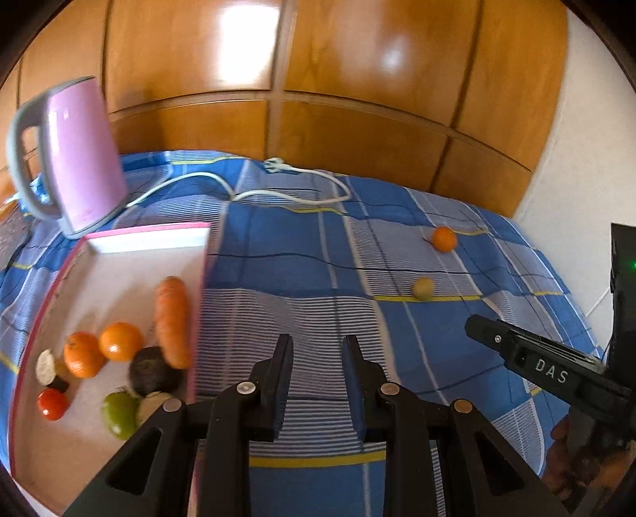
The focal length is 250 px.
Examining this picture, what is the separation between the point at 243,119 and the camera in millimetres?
378

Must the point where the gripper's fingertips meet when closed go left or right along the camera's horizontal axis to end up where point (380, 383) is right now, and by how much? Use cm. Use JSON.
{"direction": "right", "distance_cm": 2.4}

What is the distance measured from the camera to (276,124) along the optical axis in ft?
1.30

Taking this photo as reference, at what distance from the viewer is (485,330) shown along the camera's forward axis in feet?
0.47

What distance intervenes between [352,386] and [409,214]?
0.38 m

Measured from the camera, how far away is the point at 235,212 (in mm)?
296

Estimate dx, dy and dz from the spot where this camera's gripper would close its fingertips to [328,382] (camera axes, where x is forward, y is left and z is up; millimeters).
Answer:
(46, -10, -46)

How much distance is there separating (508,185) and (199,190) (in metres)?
0.79

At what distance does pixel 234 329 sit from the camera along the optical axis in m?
0.20

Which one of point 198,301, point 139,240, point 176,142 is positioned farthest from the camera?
point 176,142

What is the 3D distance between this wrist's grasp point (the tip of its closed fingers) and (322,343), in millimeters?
75

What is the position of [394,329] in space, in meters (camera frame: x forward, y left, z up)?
(0.224, -0.077, -0.051)

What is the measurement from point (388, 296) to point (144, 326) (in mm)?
246

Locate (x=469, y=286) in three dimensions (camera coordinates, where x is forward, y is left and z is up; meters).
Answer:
(0.290, -0.212, -0.012)

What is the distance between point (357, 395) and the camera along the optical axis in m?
0.08

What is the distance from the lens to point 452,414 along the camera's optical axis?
61mm

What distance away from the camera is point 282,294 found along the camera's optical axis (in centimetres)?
23.5

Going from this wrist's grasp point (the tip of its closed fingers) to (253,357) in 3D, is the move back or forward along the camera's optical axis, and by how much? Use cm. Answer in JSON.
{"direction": "forward", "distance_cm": 5.0}

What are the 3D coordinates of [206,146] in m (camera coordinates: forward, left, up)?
(0.401, 0.218, 0.261)

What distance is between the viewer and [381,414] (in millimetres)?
70

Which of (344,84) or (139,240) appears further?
(344,84)

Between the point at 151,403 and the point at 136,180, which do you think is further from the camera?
the point at 136,180

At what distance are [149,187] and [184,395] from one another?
0.39m

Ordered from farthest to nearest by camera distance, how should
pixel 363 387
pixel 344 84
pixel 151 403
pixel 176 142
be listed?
pixel 176 142, pixel 344 84, pixel 151 403, pixel 363 387

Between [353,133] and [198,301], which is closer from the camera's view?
[198,301]

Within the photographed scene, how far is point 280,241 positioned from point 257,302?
9.3 cm

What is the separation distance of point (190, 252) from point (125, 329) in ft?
0.41
